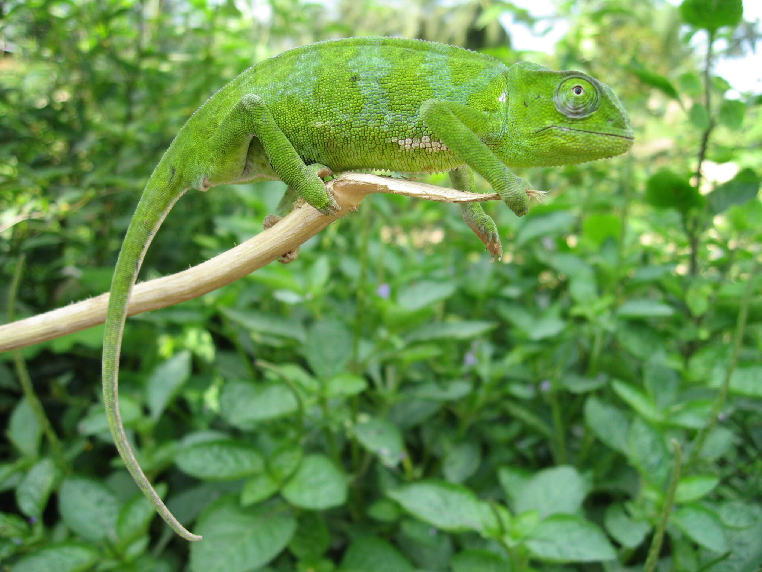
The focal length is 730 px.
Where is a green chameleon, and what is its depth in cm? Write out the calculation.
Location: (366, 133)
Edge pixels: (122, 243), (586, 75)
Apparent span = sqrt((586 - 122)^2 + (243 - 75)^2) = 493 px
True span: about 13.7 cm
Distance from the camera = focal length * true span / apparent span = 730 * 13.7 / 493 = 20.3 cm
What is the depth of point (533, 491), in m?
0.265
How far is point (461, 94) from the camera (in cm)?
20.4
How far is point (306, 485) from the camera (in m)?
0.255
